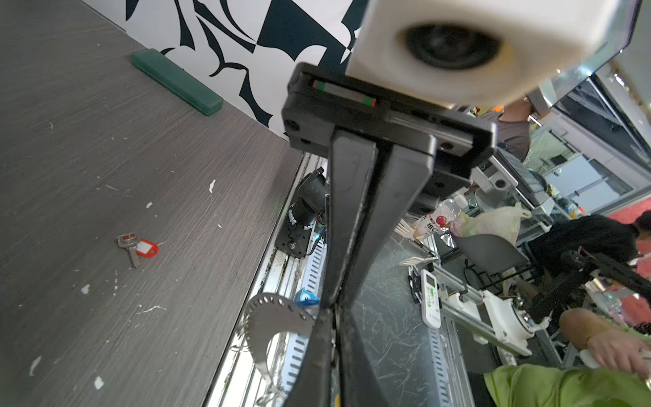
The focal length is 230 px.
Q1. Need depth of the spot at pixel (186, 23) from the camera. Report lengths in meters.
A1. about 0.611 meters

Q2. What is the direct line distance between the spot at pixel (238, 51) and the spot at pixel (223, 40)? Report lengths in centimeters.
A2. about 4.4 centimeters

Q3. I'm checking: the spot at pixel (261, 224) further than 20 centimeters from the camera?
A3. yes

